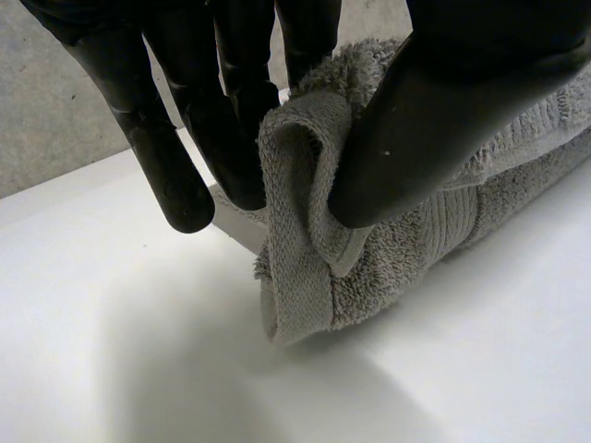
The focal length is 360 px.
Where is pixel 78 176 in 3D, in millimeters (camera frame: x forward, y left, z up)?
(526, 319, 70)

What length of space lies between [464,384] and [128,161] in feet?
1.709

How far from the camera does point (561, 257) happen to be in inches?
6.93

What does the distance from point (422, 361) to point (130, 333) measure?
0.151 m

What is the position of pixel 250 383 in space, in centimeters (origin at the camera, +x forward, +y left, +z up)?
(15.6, 2.0, -6.9)

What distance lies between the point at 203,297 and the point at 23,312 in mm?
129

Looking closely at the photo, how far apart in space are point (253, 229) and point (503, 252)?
15.8cm

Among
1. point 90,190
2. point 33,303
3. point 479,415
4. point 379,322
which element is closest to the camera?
point 479,415

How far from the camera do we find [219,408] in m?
0.149

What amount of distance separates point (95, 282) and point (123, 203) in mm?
143

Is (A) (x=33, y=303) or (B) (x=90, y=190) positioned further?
(B) (x=90, y=190)

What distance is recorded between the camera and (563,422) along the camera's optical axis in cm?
11.9

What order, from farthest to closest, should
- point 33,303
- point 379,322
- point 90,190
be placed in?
point 90,190
point 33,303
point 379,322

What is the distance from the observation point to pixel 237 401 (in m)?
0.150

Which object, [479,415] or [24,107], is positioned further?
[24,107]

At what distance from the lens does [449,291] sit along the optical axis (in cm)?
17.4

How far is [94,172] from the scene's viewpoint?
0.523 metres

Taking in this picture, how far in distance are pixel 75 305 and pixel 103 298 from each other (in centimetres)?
1.9

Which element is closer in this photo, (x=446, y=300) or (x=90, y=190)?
(x=446, y=300)

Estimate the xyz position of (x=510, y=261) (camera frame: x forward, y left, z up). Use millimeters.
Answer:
(181, -108, -19)

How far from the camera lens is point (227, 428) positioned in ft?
0.463

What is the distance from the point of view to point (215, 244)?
0.849 feet

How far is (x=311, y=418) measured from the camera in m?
0.137
